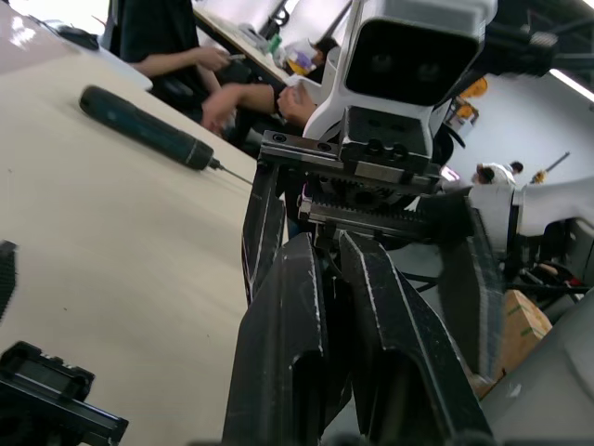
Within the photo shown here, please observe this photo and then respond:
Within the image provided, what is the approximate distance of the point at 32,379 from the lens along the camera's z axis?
145 mm

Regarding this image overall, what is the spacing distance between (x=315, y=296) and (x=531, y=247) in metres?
0.275

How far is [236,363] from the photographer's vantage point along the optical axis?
0.200 ft

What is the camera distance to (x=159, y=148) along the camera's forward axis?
1.624ft

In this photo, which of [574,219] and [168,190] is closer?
[574,219]

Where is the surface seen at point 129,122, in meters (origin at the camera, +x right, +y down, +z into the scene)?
(-0.216, -0.126, 0.470)

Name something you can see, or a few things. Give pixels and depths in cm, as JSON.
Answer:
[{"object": "long matte-black cylindrical electric screwdriver", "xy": [145, 127], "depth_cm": 48.0}]

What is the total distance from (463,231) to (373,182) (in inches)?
1.52

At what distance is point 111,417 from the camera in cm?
15.5

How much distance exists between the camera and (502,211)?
0.938 feet

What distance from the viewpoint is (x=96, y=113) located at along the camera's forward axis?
1.491 feet

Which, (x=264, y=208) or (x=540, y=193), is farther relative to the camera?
(x=540, y=193)

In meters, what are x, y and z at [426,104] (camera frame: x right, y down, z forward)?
(0.048, -0.043, 0.137)

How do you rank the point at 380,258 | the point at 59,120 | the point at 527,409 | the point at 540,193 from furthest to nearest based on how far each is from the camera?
the point at 59,120
the point at 540,193
the point at 527,409
the point at 380,258

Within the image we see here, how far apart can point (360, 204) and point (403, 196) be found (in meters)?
0.017

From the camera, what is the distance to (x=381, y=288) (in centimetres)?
6.7

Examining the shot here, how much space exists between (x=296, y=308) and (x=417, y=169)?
9.2 cm

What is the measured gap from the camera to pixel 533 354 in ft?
0.839
